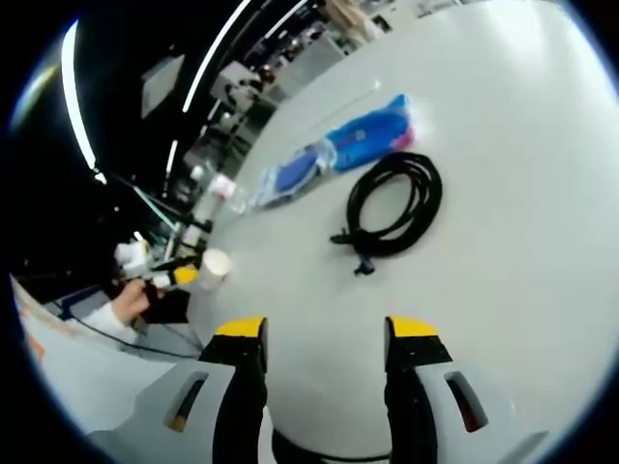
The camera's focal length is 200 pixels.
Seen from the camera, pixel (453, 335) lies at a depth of 0.102 m.
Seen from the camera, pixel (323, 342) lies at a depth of 0.174 m.
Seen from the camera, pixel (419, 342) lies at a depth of 0.070 m.
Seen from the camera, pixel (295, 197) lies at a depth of 0.345 m.
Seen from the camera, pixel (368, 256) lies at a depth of 0.182 m.
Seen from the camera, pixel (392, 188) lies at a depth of 0.204 m.
